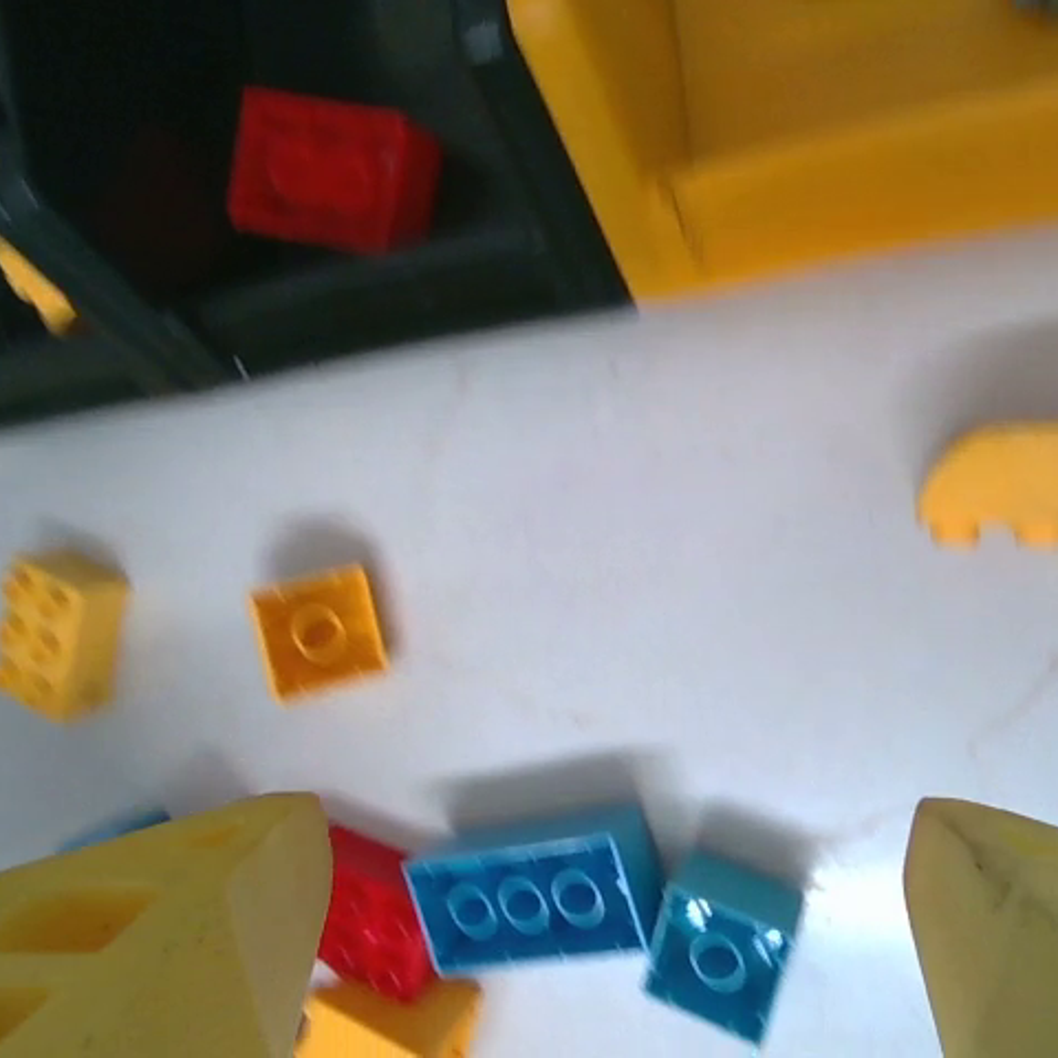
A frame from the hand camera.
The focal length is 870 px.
| the red lego at (333, 175) major axis length | 5.2 cm |
| less depth (the yellow lego at (65, 600) vs the red lego at (333, 175)) | The red lego |
| the red lego at (333, 175) aperture needed | 3.4 cm |
| true width of the small blue brick at (563, 887) | 3.3 cm |
| longest side of the small blue brick at (563, 887) | 6.7 cm |
